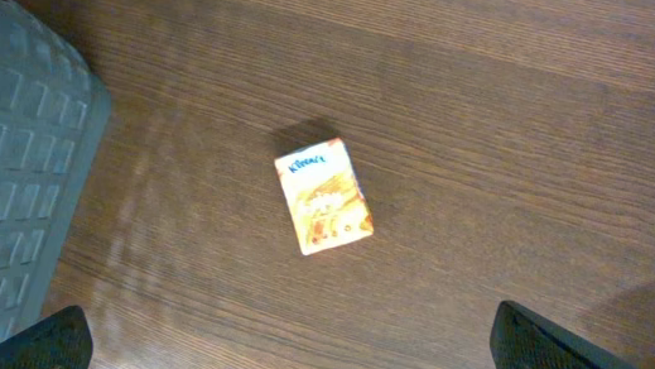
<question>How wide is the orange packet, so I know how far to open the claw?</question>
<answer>53mm</answer>
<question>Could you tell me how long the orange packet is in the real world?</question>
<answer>76mm</answer>
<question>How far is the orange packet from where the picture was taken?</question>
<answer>297mm</answer>
